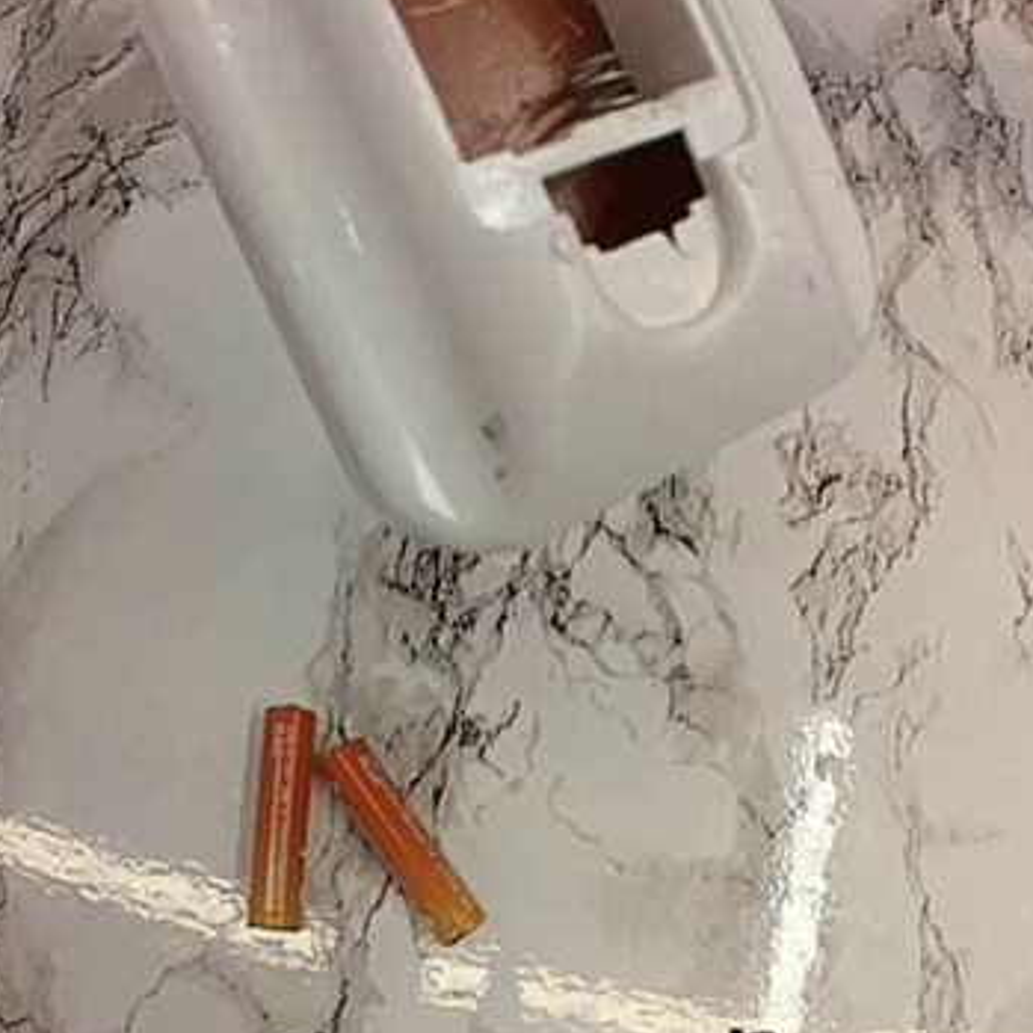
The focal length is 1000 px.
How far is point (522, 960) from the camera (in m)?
0.184
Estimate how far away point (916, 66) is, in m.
0.297
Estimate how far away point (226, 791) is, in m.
0.188
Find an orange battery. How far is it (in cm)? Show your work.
Pixel: (353, 768)
Edges: (340, 750), (466, 933)
Span in the image = √((466 − 340)² + (933 − 750)²) = 222 px
Actual span ≈ 4.2 cm
Distance = focal length × actual span / span in the image = 1000 × 4.2 / 222 = 18.9 cm
